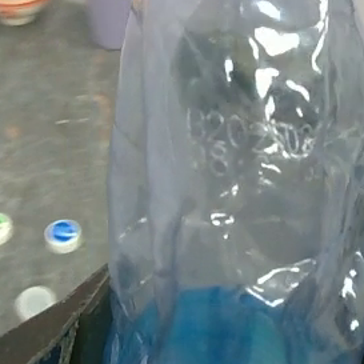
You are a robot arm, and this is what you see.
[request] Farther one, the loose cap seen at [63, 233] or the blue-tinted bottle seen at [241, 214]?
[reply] The loose cap
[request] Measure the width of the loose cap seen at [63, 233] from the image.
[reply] About 0.034 m
